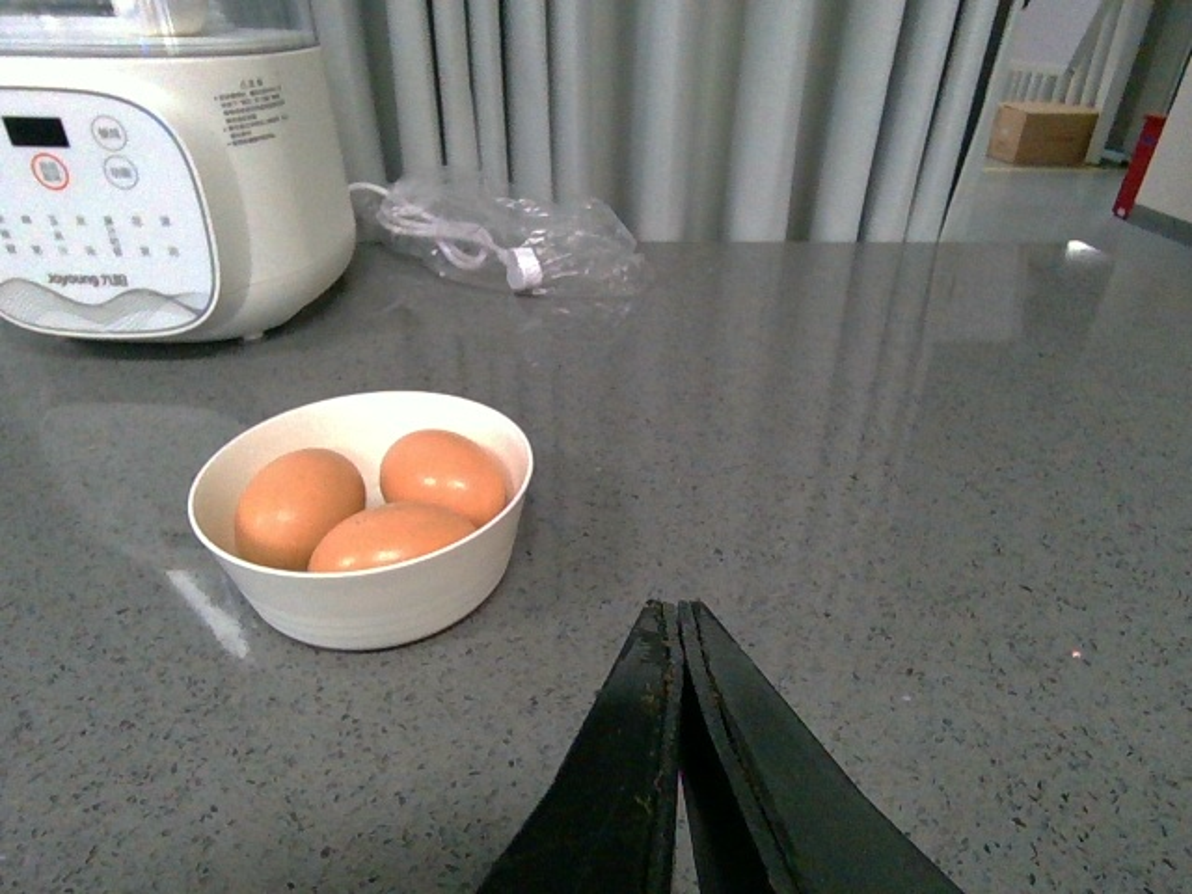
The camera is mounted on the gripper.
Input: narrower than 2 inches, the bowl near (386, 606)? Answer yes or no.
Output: no
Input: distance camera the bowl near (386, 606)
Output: 9.0 inches
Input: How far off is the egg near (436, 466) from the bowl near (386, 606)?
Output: 2.6 inches
